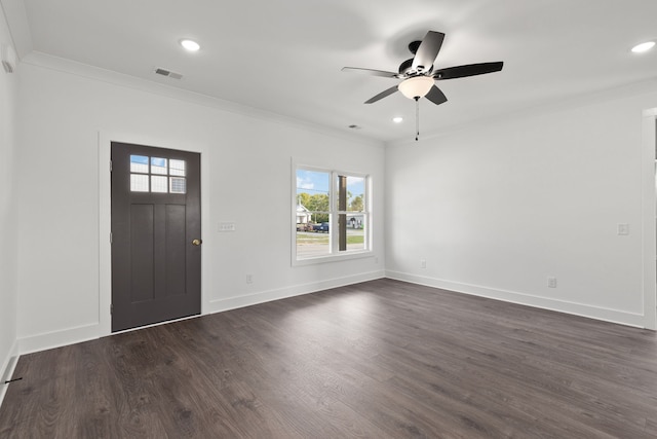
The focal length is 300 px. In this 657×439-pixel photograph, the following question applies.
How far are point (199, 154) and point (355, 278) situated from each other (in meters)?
3.45

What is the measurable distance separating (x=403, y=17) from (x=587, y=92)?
2.97 metres

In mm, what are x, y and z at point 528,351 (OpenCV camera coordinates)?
(1874, 1234, 2863)

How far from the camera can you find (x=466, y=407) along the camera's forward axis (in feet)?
6.59

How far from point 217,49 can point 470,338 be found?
3742mm

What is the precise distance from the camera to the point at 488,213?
15.7 ft

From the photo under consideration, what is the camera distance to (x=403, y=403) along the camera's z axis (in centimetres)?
206

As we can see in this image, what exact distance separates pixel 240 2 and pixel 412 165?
4320 mm

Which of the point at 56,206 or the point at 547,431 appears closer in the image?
the point at 547,431

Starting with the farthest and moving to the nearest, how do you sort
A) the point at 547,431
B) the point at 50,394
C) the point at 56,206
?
the point at 56,206, the point at 50,394, the point at 547,431

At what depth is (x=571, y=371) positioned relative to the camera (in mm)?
2477

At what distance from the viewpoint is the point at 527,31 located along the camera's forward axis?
2465mm

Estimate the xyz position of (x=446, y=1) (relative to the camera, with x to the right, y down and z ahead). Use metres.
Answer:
(0.82, -1.51, 2.12)

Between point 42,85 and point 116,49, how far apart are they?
83 cm

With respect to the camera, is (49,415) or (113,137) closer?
(49,415)

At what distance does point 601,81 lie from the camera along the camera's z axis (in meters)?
3.43

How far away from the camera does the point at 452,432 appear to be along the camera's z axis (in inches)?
70.0

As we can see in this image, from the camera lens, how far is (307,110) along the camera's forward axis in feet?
14.3

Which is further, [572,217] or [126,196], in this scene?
[572,217]

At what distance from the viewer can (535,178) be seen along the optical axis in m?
4.28

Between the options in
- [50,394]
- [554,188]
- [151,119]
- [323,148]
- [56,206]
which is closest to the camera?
[50,394]

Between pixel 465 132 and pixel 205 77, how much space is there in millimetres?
3971

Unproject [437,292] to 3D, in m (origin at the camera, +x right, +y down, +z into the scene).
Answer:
(1.82, 1.21, 5.07)
